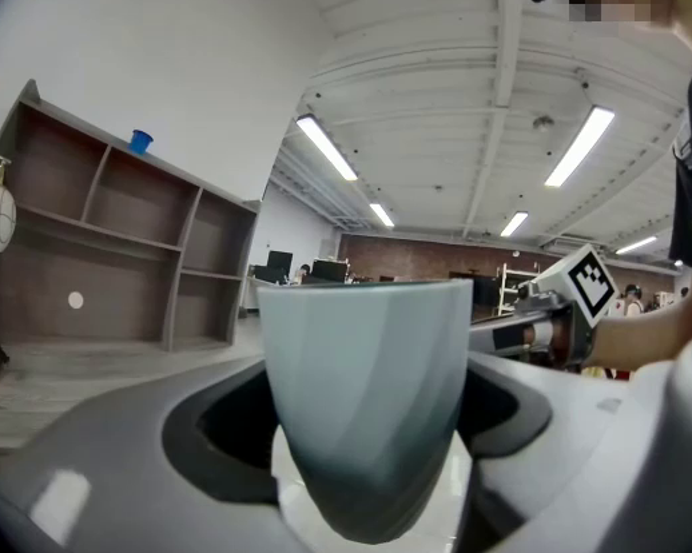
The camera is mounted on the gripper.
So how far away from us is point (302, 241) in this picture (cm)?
458.9 cm
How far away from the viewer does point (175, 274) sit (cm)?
53.9 cm
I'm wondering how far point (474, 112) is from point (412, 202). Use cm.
233.5 cm
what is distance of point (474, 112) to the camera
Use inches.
54.7 in
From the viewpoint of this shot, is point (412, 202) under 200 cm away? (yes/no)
no
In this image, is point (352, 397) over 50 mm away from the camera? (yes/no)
yes
